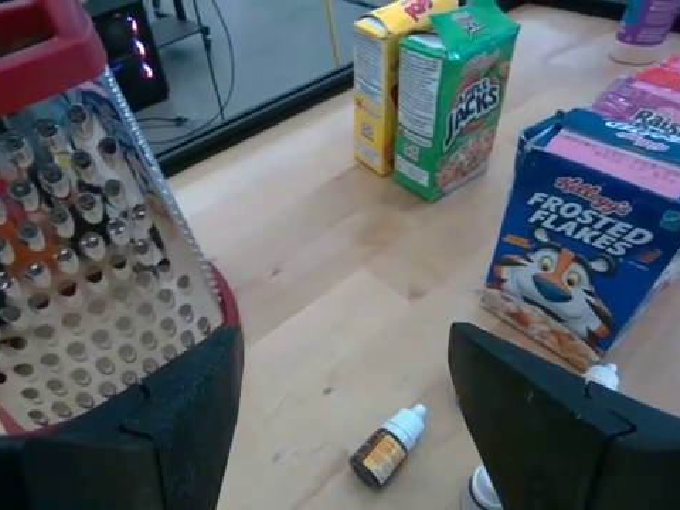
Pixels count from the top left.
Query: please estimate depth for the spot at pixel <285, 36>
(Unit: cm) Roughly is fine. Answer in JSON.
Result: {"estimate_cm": 297}
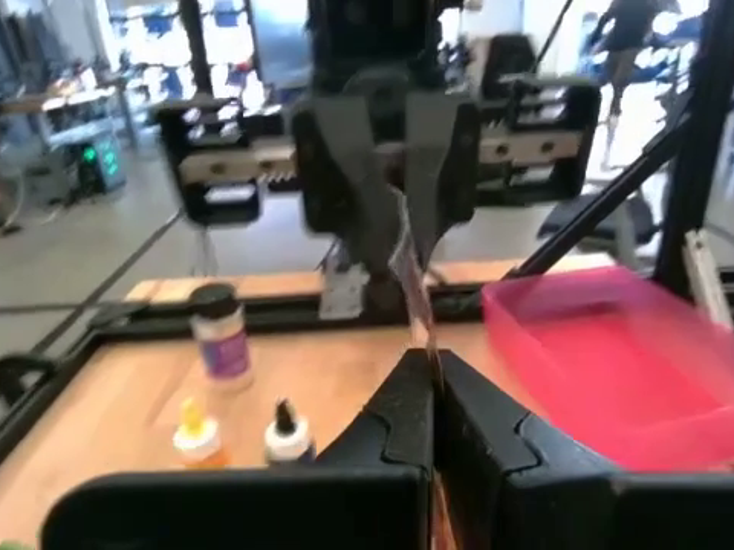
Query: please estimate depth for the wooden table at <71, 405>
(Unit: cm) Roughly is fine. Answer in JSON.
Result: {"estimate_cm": 52}
